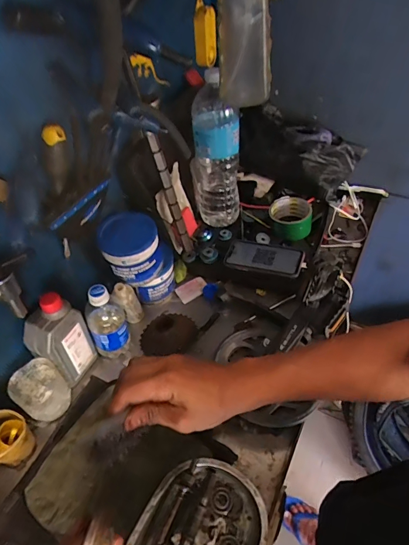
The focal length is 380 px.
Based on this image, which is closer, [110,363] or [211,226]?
[110,363]

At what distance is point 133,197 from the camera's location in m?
0.69

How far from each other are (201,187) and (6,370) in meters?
0.50

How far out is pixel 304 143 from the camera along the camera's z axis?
838 mm

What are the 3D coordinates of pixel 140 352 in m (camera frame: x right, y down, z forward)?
(-0.121, 0.150, 0.711)

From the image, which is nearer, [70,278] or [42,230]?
[42,230]

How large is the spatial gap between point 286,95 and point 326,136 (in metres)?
0.13

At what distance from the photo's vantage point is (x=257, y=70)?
1.402 ft

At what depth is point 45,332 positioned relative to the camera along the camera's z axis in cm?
55.4

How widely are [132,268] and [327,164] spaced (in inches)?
19.37

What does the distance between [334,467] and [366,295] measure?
62.9cm

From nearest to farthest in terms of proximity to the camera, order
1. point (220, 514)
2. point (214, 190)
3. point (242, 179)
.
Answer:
point (220, 514) → point (214, 190) → point (242, 179)

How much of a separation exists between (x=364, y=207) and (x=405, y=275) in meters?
0.28

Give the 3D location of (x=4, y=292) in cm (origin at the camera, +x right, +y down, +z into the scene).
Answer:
(-26.1, 2.6, 49.3)

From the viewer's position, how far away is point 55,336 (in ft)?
1.84

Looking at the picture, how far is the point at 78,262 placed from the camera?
0.65 metres

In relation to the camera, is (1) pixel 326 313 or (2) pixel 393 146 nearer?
(1) pixel 326 313

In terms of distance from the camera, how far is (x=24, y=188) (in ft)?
1.39

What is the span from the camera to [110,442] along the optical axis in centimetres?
35.3

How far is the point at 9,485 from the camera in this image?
1.867 feet

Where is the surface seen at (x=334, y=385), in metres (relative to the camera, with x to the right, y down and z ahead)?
(0.138, 0.120, 0.401)

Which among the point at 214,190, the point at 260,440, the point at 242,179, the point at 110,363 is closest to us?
the point at 260,440

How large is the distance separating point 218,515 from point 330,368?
27.6 centimetres
